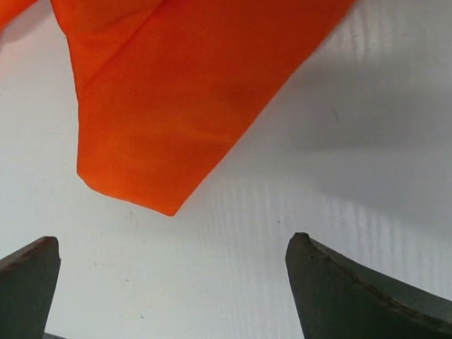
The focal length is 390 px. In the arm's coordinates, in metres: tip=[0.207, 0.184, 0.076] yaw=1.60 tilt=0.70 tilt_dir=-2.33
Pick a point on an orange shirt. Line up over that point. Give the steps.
Orange shirt: pixel (190, 92)
Spot straight below the gripper: (234, 185)
Gap right in the image ≈ -0.017 m
Gap up in the image ≈ 0.048 m
Image right, in the arm's axes = (cos(yaw), sin(yaw)) = (cos(1.60), sin(1.60)) = (-0.029, 1.000)
Image up, in the arm's axes = (-sin(yaw), cos(yaw)) = (-1.000, -0.029)
Move = gap right * image right + gap up * image up = -0.017 * (-0.029, 1.000) + 0.048 * (-1.000, -0.029) = (-0.048, -0.018) m
Goal = tip + move = (0.207, 0.184) + (-0.048, -0.018) = (0.159, 0.166) m
Distance to move = sqrt((-0.048)^2 + (-0.018)^2) = 0.051 m
Lined up already (within 0.02 m)? 0.051 >= 0.02, so no
